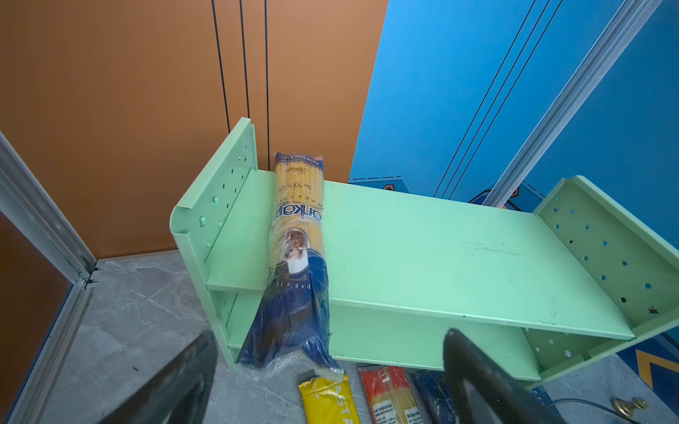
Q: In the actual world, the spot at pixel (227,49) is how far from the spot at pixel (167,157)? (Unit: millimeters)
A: About 221 mm, straight-line.
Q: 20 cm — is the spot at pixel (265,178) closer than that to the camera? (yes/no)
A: no
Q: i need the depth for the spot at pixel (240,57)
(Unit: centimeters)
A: 39.0 cm.
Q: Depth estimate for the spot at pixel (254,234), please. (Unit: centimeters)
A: Maybe 29.2 cm.
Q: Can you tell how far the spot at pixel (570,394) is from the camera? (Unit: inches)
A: Roughly 18.9 in from the viewpoint.
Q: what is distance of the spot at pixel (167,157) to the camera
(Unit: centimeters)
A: 45.4 cm or so.
